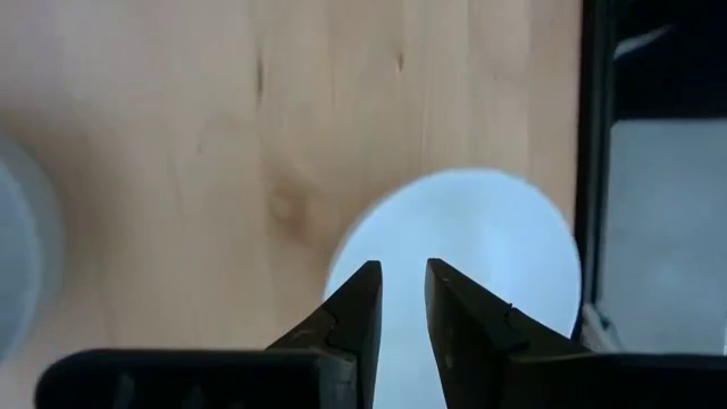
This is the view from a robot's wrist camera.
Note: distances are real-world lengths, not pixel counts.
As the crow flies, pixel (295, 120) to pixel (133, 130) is 9.2 centimeters.
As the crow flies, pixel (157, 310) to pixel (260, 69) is 15.9 centimeters.
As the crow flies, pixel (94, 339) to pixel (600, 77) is 39.5 centimeters.
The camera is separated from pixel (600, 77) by 28.7 centimeters.
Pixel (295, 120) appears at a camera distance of 23.1 centimeters.
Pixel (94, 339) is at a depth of 21.4 centimeters.
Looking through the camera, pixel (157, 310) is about 22.1 centimeters away.
